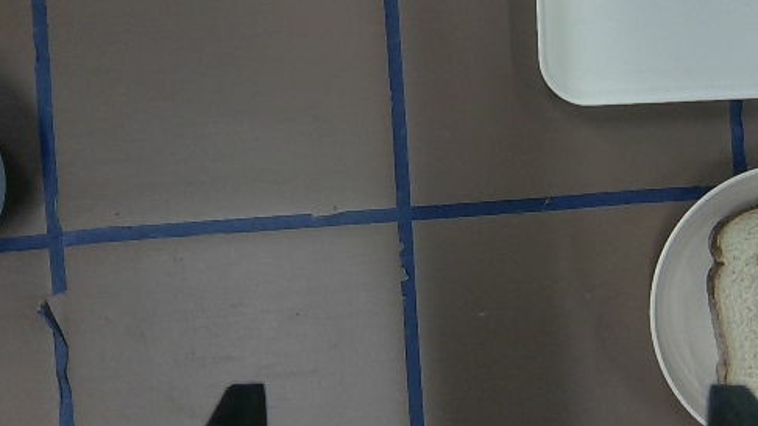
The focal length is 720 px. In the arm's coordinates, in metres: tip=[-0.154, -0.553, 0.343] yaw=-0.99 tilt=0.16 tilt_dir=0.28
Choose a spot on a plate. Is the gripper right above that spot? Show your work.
Plate: at (682, 334)
Where the gripper would land: (424, 246)
Error right in the picture ~ 0.180 m
Error up in the picture ~ -0.064 m
Picture right, in the arm's axes = (cos(yaw), sin(yaw)) = (cos(-0.99), sin(-0.99)) = (0.549, -0.836)
Picture up, in the arm's axes = (-sin(yaw), cos(yaw)) = (0.836, 0.549)
Move = error right * picture right + error up * picture up = 0.180 * (0.549, -0.836) + (-0.064) * (0.836, 0.549) = (0.045, -0.186) m
Target = tip + move = (-0.154, -0.553) + (0.045, -0.186) = (-0.109, -0.739) m
Distance to move = sqrt(0.045**2 + (-0.186)**2) = 0.191 m
Lined up (within 0.02 m)? 0.191 >= 0.02, so no
